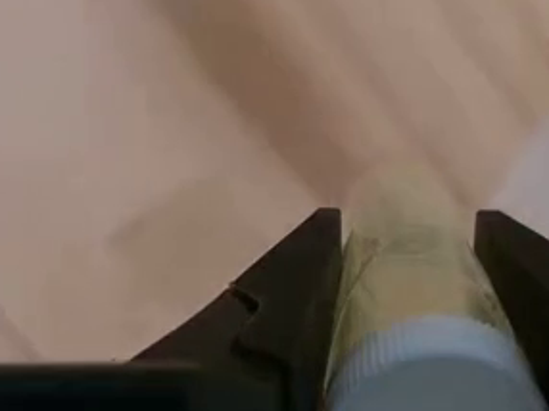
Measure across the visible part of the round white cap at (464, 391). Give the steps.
Real span ≈ 2.4 cm
Opposite edges: (329, 391), (538, 391)
Span in pixels = 538 − 329 = 209 px
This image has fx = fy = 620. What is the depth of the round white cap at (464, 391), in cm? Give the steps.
Distance = focal length × real span ÷ span in pixels = 620 × 2.4 ÷ 209 = 7.1 cm
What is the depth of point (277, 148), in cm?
23.4
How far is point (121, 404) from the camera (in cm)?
3.5
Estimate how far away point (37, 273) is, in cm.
22.4
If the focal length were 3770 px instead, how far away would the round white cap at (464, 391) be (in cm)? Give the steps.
Distance = focal length × real span ÷ span in pixels = 3770 × 2.4 ÷ 209 = 43.3 cm
